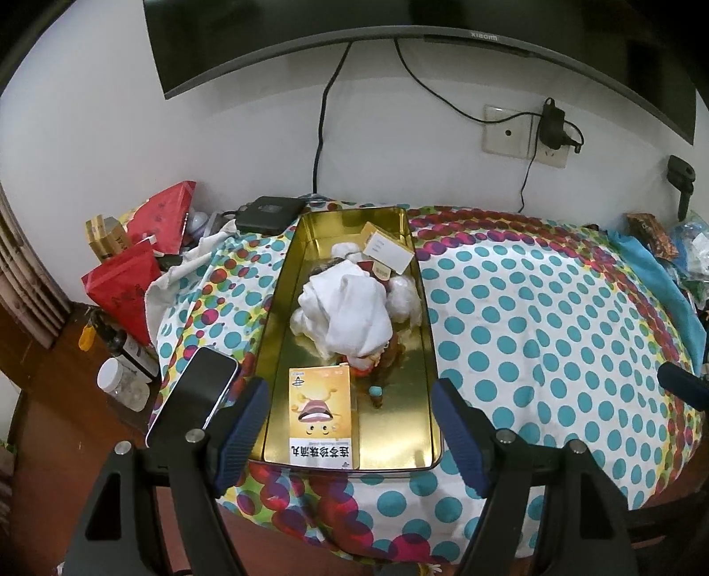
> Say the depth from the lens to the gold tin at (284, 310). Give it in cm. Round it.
31 centimetres.
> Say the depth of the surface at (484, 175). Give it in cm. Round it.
41 centimetres.
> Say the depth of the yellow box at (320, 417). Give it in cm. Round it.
20 centimetres.
